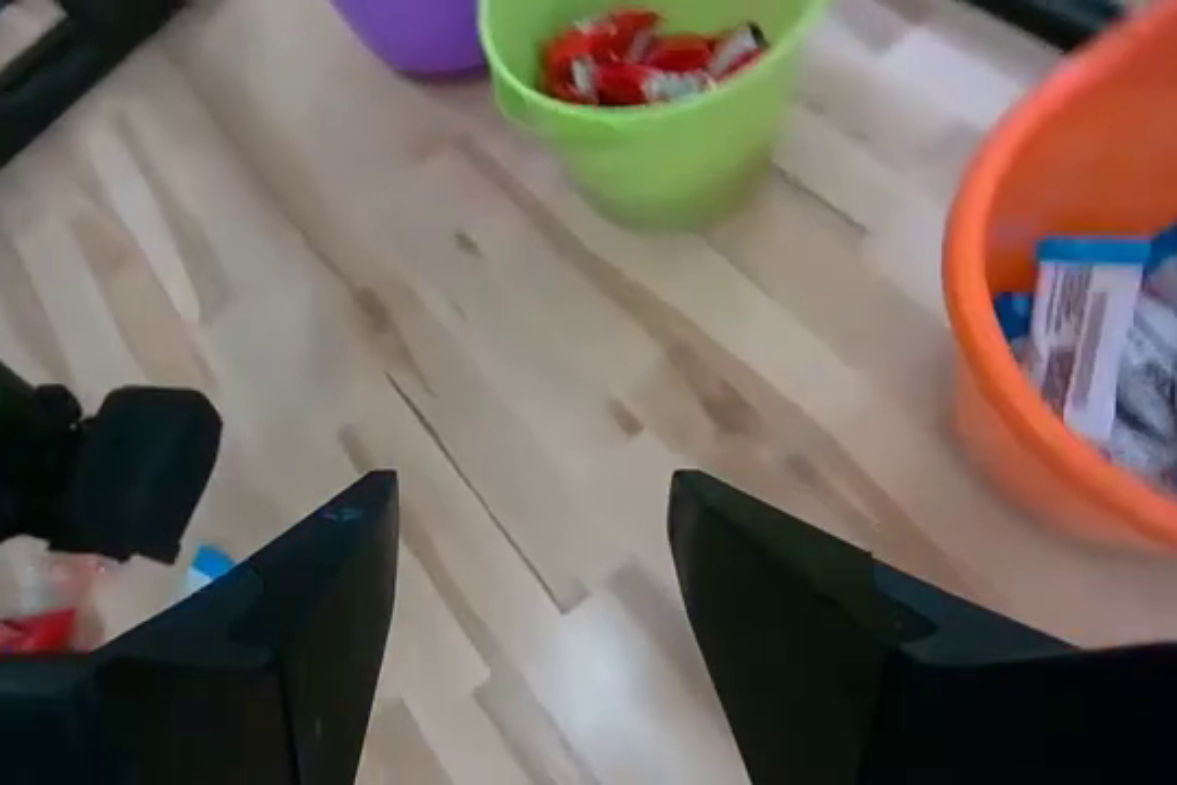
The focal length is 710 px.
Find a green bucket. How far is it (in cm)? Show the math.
Location: (670, 160)
Edge pixels: (506, 114), (781, 114)
Apparent span = 781 - 506 = 275 px
True span ≈ 11.8 cm
Distance = focal length · true span / apparent span = 710 · 11.8 / 275 = 30.5 cm
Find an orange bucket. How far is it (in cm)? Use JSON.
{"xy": [1077, 173], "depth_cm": 24.4}
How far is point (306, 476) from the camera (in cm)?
39.9
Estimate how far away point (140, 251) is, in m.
0.503
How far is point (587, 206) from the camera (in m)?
0.399
